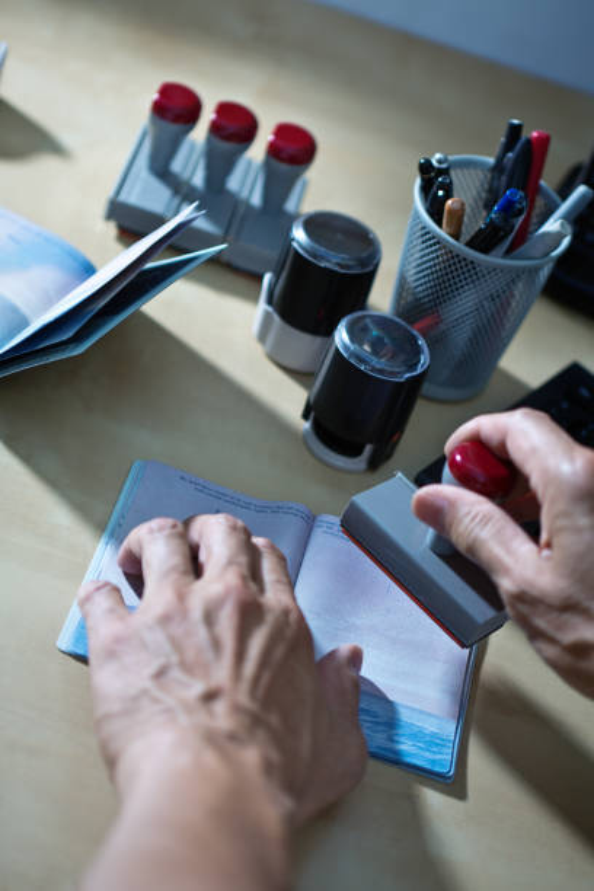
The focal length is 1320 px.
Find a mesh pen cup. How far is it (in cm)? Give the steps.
Position in the image: (466, 286)
Edge pixels: (452, 399), (484, 157)
Size in pixels = √((484 - 452)² + (399 - 157)²) = 244 px
Actual size ≈ 11.1 cm
Depth = focal length × actual size / size in pixels = 1320 × 11.1 / 244 = 60.0 cm
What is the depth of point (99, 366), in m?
0.601
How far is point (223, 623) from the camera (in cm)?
46.7
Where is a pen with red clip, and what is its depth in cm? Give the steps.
Position in the image: (532, 181)
Edge pixels: (514, 249), (543, 130)
Size in pixels = √((543 - 514)² + (249 - 130)²) = 122 px
Actual size ≈ 5.5 cm
Depth = focal length × actual size / size in pixels = 1320 × 5.5 / 122 = 59.5 cm
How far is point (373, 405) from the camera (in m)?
0.552
